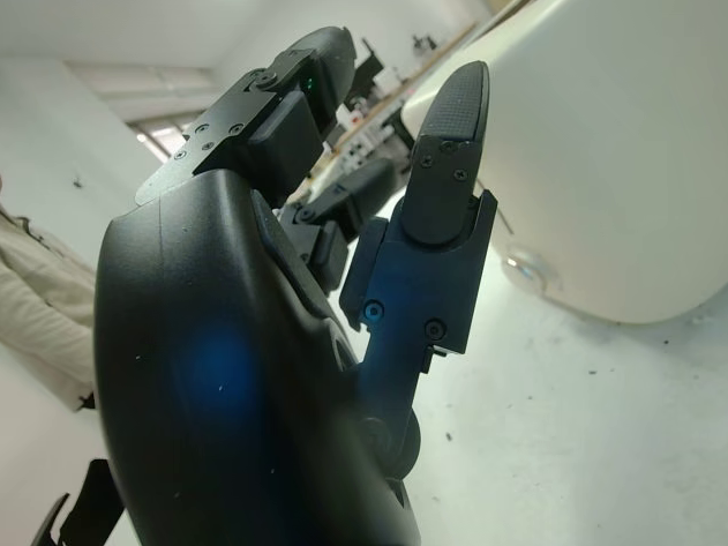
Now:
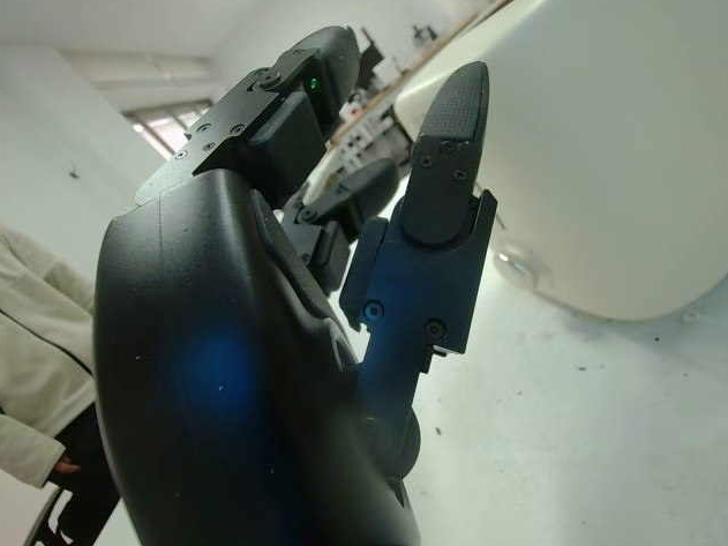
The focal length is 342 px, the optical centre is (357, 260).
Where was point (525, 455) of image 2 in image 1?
[537, 459]
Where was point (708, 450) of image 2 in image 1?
[720, 451]
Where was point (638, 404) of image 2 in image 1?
[649, 407]
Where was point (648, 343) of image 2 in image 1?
[658, 346]
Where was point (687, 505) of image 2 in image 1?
[700, 505]
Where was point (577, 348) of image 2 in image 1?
[586, 352]
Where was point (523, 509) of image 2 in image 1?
[536, 514]
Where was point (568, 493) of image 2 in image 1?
[581, 497]
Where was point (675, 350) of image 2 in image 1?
[684, 353]
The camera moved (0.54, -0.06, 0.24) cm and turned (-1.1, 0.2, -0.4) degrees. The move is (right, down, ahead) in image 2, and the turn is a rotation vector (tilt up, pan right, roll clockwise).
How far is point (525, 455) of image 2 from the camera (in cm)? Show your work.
Match in image 1: (537, 459)
Lens distortion: small
With the camera's turn undone = (537, 459) rotated by (1.1, -0.2, 0.4) degrees = (532, 451)
Disparity in x = 532 - 525 = 7 px, too small to triangulate
Depth ≈ 18.6 cm
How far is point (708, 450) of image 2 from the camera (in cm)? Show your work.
Match in image 1: (720, 451)
Lens distortion: too large to triangulate
Depth ≈ 13.6 cm
